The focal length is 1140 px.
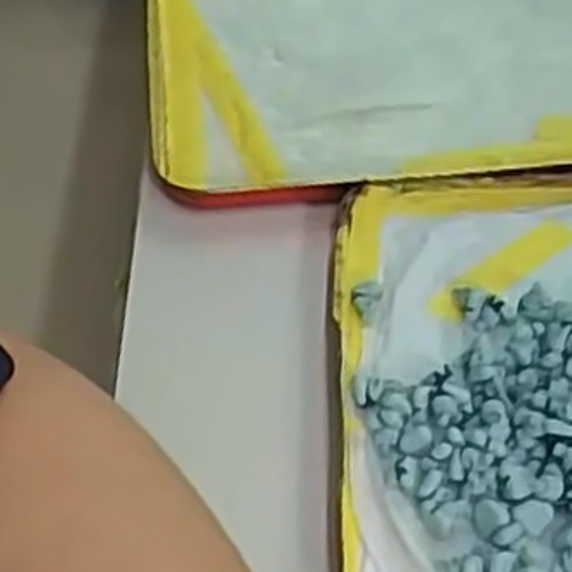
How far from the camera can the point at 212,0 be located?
0.62 meters

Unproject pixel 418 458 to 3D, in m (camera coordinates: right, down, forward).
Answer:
(0.043, 0.056, 0.371)

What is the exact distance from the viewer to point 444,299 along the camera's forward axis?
1.396 ft

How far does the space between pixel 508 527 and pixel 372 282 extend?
11.4 centimetres

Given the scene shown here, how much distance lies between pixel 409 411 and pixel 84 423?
0.12 metres

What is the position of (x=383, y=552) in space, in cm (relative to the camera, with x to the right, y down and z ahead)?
(3.1, 8.3, 35.2)

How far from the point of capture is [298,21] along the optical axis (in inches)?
22.58

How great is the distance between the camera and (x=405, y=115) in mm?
514

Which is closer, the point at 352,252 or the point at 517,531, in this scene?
the point at 517,531

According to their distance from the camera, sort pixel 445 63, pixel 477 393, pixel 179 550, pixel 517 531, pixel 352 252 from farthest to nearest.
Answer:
pixel 445 63
pixel 352 252
pixel 477 393
pixel 517 531
pixel 179 550

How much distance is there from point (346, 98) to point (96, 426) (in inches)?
9.79

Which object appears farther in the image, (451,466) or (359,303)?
(359,303)

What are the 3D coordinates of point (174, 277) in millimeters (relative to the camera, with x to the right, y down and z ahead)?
(-53, -4, 552)

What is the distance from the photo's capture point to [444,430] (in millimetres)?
374

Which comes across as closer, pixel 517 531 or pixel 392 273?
pixel 517 531

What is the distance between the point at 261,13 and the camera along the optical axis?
0.58 m

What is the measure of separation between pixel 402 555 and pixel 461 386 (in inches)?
2.59

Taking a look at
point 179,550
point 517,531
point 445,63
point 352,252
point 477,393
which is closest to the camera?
point 179,550

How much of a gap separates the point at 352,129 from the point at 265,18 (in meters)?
0.10

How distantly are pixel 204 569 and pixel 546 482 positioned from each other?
124 millimetres

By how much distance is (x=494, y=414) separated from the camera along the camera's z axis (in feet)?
1.23

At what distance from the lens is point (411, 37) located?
1.778ft

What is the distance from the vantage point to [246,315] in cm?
55.9
